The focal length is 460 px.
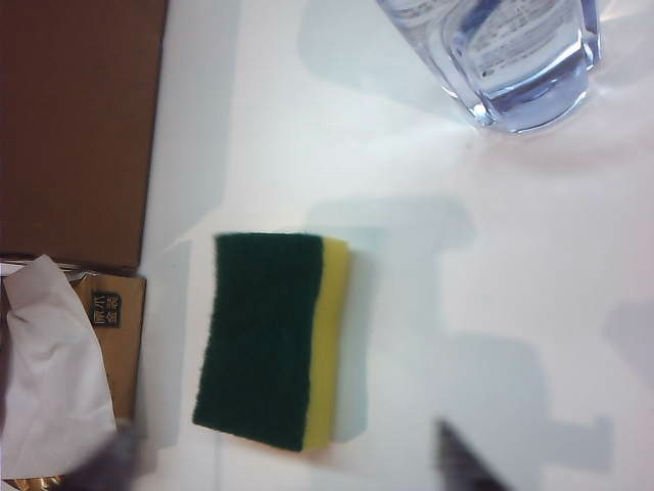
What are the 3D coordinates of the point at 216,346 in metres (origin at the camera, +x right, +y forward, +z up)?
(-0.063, 0.252, -0.055)

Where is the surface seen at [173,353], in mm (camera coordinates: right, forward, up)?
(-106, 309, -72)

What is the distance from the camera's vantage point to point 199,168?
323 millimetres

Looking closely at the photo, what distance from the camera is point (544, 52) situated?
0.511 feet

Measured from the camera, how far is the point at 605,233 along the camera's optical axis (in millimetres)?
186

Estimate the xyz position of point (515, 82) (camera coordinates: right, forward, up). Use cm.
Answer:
(6.5, 16.7, 5.8)

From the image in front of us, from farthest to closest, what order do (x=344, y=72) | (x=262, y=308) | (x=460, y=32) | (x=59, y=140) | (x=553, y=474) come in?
(x=59, y=140)
(x=344, y=72)
(x=262, y=308)
(x=553, y=474)
(x=460, y=32)

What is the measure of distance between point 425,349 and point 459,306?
0.085 ft

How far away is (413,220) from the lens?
0.757 feet

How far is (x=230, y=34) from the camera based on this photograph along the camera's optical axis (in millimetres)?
327

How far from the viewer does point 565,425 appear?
18.3 cm

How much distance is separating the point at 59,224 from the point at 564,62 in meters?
0.289

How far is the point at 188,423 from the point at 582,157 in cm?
26.4

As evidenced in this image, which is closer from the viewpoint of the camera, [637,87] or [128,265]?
[637,87]

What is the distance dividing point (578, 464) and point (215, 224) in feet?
0.772

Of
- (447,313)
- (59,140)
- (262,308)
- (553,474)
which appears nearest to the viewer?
(553,474)

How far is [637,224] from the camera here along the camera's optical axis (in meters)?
0.181

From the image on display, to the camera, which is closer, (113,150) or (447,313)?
(447,313)

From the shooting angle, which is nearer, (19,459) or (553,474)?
(553,474)

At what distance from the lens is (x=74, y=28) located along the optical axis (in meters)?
0.304

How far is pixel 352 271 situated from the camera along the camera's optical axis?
0.804ft

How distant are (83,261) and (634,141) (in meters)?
0.310

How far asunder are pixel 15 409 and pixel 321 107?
0.264 metres
